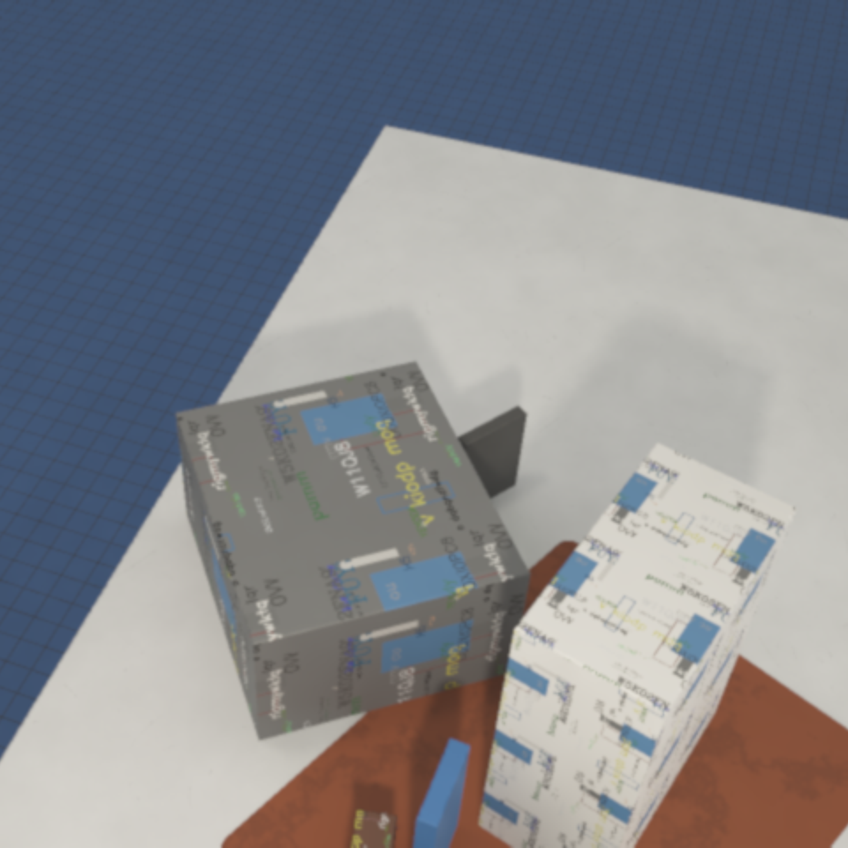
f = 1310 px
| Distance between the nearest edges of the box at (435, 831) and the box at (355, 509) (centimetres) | 7.3cm |
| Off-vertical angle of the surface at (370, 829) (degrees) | 90 degrees |
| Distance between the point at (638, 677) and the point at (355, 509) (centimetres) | 21.8cm |
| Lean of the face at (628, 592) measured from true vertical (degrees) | 90 degrees |
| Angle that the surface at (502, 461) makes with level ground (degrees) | 90 degrees |
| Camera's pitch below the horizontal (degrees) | 46 degrees |
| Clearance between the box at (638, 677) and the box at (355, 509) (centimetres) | 3.4cm |
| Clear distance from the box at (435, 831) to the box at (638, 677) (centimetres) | 1.1cm |
